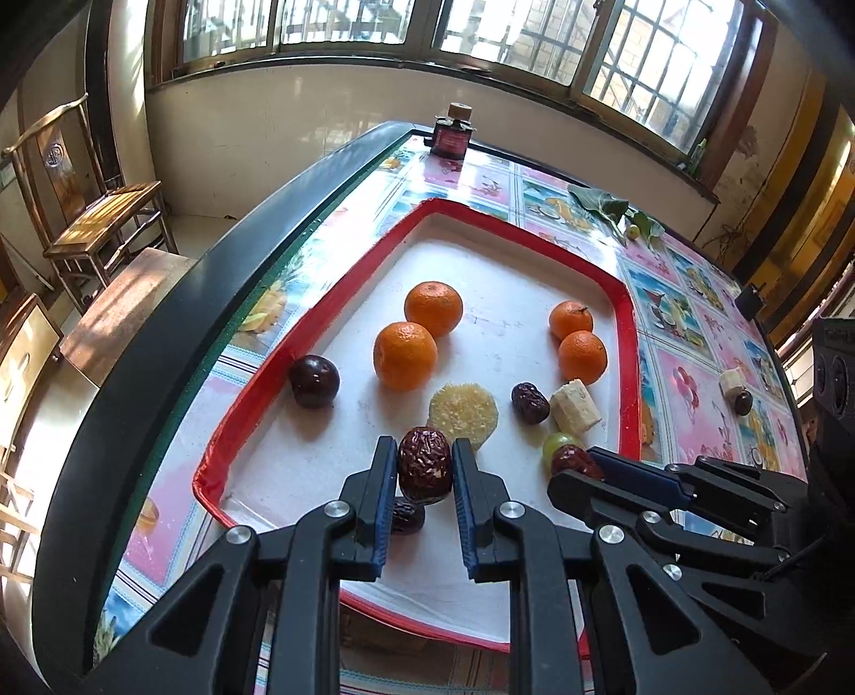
- In the real world, how wide is the dark plum? Answer in meters. Return JSON.
- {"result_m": 0.025}
- Tell me how far into the scene the red date sits, measured from the camera. Answer in meters. Return JSON.
- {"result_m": 0.108}
- Which one is more distant from the lens: the dark plum or the red tray? Return JSON.
- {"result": "red tray"}
